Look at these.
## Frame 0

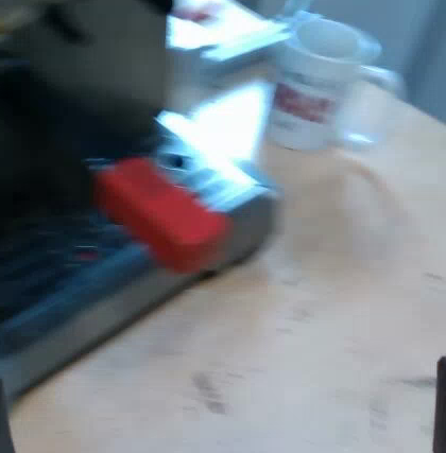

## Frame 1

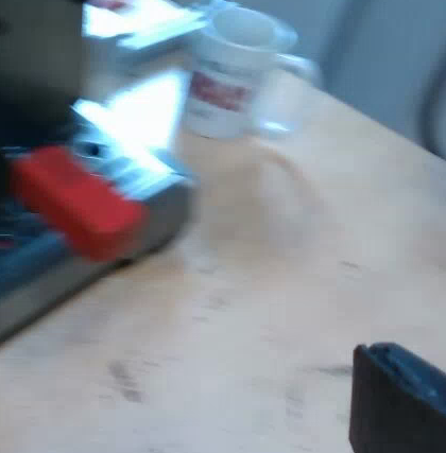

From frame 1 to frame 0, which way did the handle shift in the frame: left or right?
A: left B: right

B

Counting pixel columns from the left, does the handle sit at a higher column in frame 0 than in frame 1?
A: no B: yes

B

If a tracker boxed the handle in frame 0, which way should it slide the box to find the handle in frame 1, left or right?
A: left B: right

A

